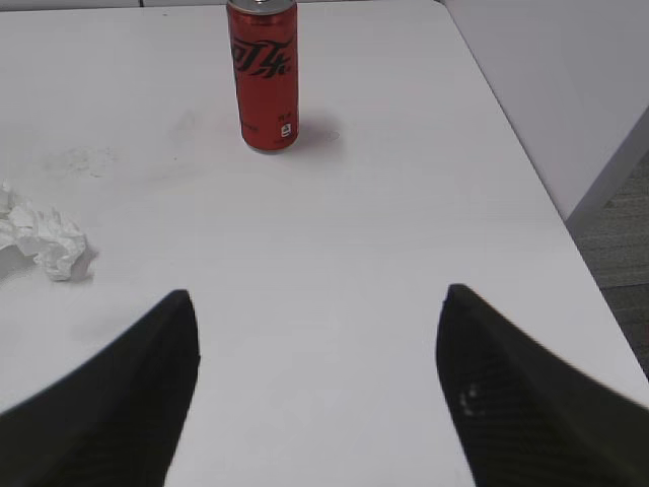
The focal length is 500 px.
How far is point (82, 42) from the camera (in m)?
0.57
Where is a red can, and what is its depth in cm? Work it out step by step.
Location: (263, 72)
Opposite edges: (234, 76), (298, 75)
Size in pixels = sqrt((298 - 234)**2 + (76 - 75)**2) = 64 px
True size ~ 5.4 cm
Distance = focal length * true size / size in pixels = 500 * 5.4 / 64 = 42.2 cm
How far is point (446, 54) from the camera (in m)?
0.60
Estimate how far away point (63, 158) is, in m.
0.45
